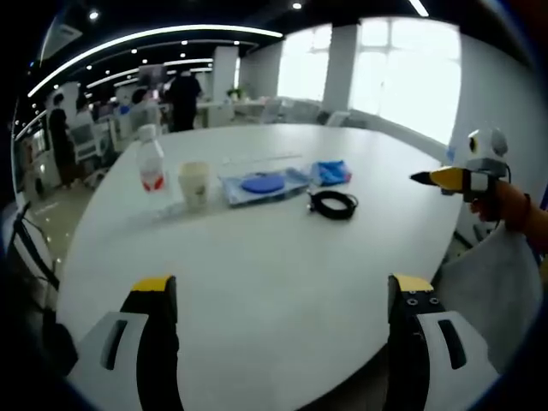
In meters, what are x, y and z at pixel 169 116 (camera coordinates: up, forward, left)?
(1.233, 2.083, 1.622)

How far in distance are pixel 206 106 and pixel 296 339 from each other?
325.0 cm

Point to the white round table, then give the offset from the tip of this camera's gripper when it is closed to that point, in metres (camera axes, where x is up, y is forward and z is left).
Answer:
(257, 257), offset (-0.034, 0.137, 0.033)

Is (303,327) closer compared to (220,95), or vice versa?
(303,327)

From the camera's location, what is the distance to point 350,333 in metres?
0.166

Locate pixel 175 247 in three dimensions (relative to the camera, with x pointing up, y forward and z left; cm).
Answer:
(-7.6, 25.1, 17.0)

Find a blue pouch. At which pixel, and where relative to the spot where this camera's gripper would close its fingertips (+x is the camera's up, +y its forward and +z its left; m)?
[331, 172], offset (0.132, 0.385, -0.149)

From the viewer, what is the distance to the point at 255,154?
0.632 metres

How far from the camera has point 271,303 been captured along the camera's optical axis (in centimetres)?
20.1

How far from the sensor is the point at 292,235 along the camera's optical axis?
1.021 feet

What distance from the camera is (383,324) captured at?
0.171 metres

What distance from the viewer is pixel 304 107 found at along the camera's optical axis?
250.1cm

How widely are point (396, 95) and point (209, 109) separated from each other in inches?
115.06

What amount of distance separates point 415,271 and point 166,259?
16.60 inches

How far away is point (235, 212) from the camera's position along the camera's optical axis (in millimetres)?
347

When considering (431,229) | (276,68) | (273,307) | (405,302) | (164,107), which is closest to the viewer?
(405,302)

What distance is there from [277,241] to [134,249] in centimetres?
25.3

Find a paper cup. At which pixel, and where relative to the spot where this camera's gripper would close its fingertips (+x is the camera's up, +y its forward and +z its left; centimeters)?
[194,181], offset (8.4, 17.8, 15.4)

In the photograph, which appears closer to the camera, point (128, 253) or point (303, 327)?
point (303, 327)

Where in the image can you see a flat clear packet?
(264, 184)

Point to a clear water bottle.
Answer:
(151, 159)

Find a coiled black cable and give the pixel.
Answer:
(333, 204)

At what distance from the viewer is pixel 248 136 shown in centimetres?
84.9
